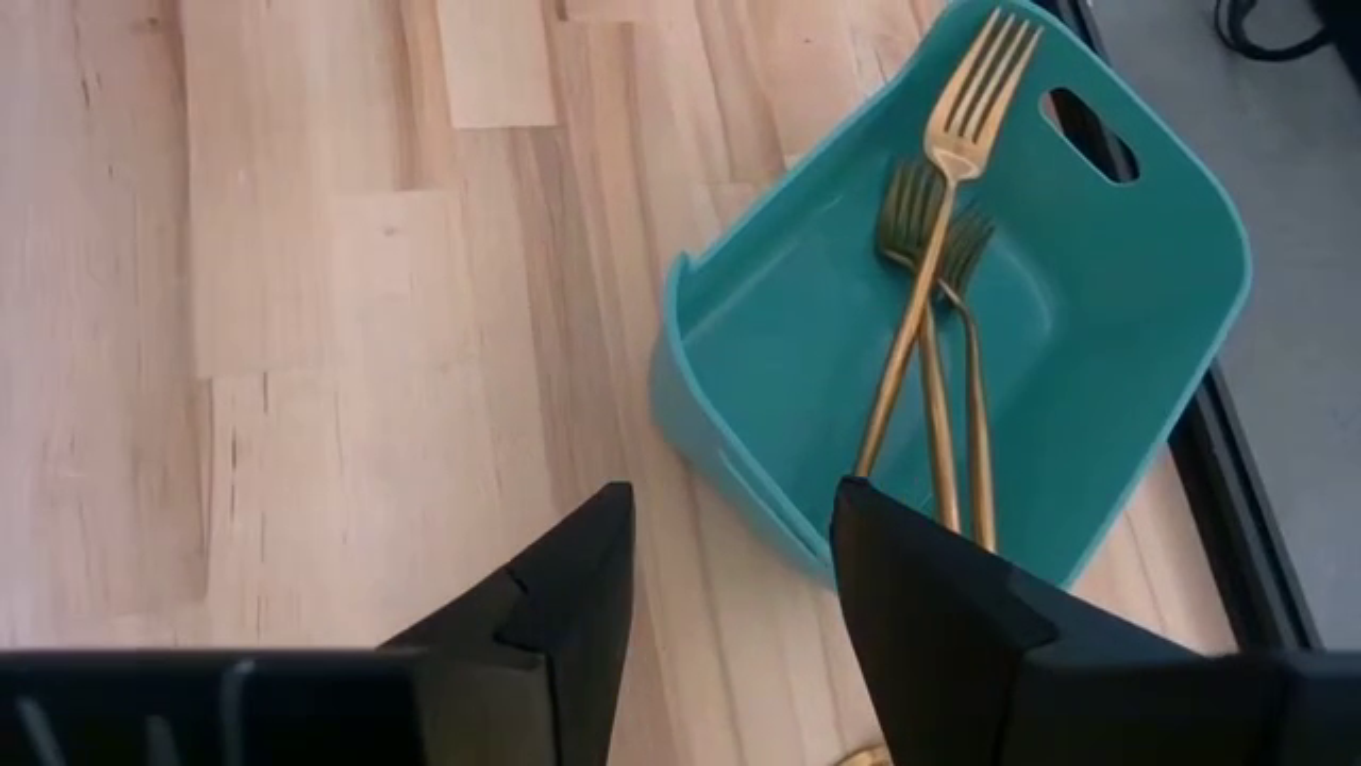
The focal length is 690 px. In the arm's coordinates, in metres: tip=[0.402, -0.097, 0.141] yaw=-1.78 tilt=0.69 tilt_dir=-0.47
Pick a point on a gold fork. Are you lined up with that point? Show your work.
Gold fork: at (981, 88)
Going straight down, the gripper lands at: (618, 560)
Gap right in the image ~ 0.124 m
Gap up in the image ~ 0.172 m
Image right, in the arm's axes = (cos(yaw), sin(yaw)) = (cos(-1.78), sin(-1.78)) = (-0.208, -0.978)
Image up, in the arm's axes = (-sin(yaw), cos(yaw)) = (0.978, -0.208)
Move = gap right * image right + gap up * image up = 0.124 * (-0.208, -0.978) + 0.172 * (0.978, -0.208) = (0.142, -0.157) m
Target = tip + move = (0.402, -0.097) + (0.142, -0.157) = (0.544, -0.254) m
Length of the move = sqrt(0.142**2 + (-0.157)**2) = 0.212 m
Lined up (within 0.02 m)? 0.212 >= 0.02, so no
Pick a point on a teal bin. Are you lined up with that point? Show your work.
Teal bin: at (1109, 288)
Going straight down, the gripper lands at: (618, 560)
Gap right in the image ~ 0.194 m
Gap up in the image ~ 0.110 m
Image right, in the arm's axes = (cos(yaw), sin(yaw)) = (cos(-1.78), sin(-1.78)) = (-0.208, -0.978)
Image up, in the arm's axes = (-sin(yaw), cos(yaw)) = (0.978, -0.208)
Move = gap right * image right + gap up * image up = 0.194 * (-0.208, -0.978) + 0.110 * (0.978, -0.208) = (0.067, -0.213) m
Target = tip + move = (0.402, -0.097) + (0.067, -0.213) = (0.469, -0.310) m
Length of the move = sqrt(0.067**2 + (-0.213)**2) = 0.223 m
Lined up (within 0.02 m)? 0.223 >= 0.02, so no
